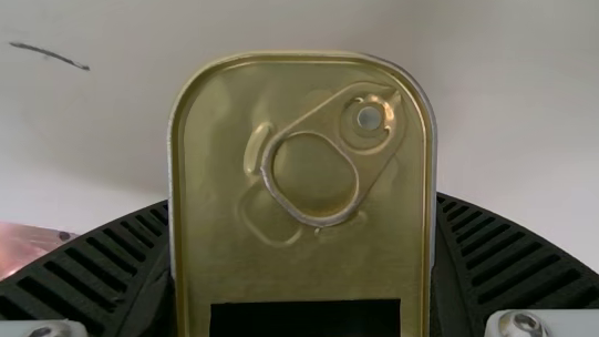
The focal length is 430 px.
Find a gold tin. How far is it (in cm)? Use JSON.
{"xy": [302, 151], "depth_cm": 9.0}
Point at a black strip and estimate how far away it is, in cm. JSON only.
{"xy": [238, 323], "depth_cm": 9.1}
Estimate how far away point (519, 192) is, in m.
0.153
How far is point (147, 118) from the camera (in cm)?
13.3
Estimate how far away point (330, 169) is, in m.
0.091
